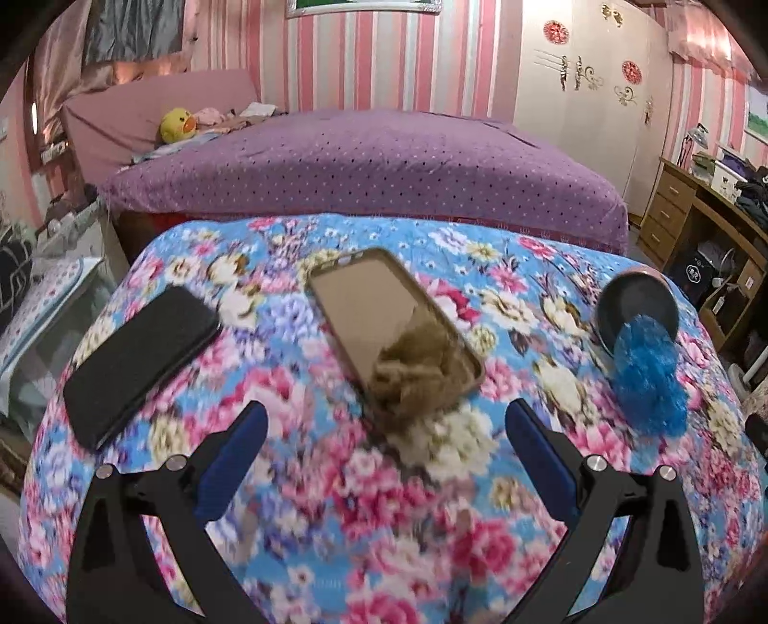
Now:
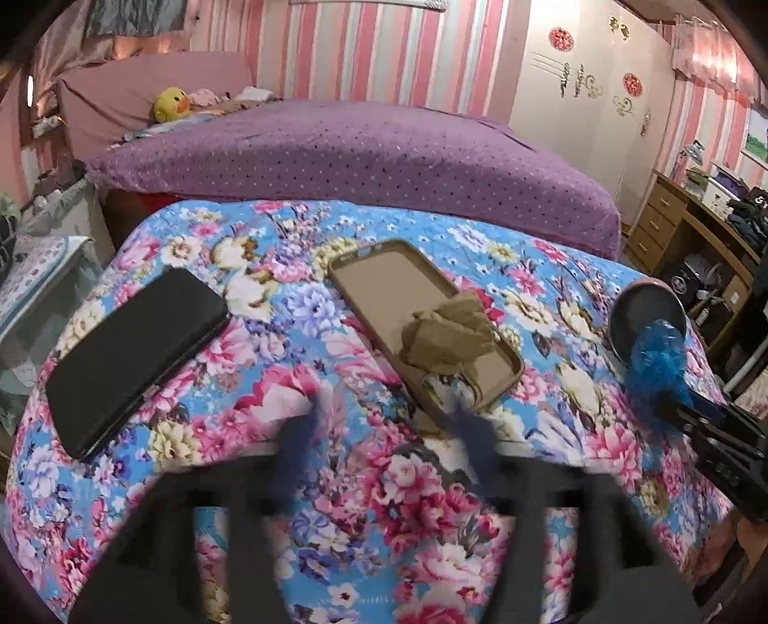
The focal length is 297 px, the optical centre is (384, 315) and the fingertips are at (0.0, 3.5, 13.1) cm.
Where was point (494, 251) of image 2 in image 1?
[474, 251]
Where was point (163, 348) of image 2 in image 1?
[162, 356]
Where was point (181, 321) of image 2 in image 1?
[178, 333]
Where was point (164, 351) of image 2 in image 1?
[164, 359]
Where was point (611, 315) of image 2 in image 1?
[598, 309]
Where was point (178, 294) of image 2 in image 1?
[177, 309]
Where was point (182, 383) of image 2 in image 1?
[179, 385]
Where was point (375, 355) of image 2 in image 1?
[345, 358]
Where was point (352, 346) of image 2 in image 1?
[325, 349]
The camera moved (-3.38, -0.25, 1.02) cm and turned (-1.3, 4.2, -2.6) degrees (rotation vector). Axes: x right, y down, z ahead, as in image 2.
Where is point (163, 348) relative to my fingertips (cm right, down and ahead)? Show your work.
In image 1: (162, 356)
Lens distortion: too large to triangulate
Estimated depth ≈ 14.1 cm
Right of the camera ≈ -13.3 cm
Down from the camera ≈ 2.0 cm
From the fingertips = (right, down, depth) - fingertips = (-13.3, 2.0, 14.1) - (0.0, 3.5, 13.1) = (-13.3, -1.5, 1.0) cm
If I closed now, would that point be between the fingertips? no
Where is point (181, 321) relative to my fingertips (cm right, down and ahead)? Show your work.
In image 1: (178, 333)
Lens distortion: too large to triangulate
Estimated depth ≈ 15.6 cm
Right of the camera ≈ -12.9 cm
Down from the camera ≈ 0.4 cm
From the fingertips = (right, down, depth) - fingertips = (-12.9, 0.4, 15.6) - (0.0, 3.5, 13.1) = (-12.9, -3.1, 2.5) cm
If I closed now, would that point be between the fingertips? no
